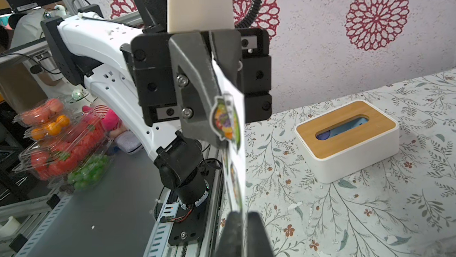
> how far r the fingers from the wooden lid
about 418 mm
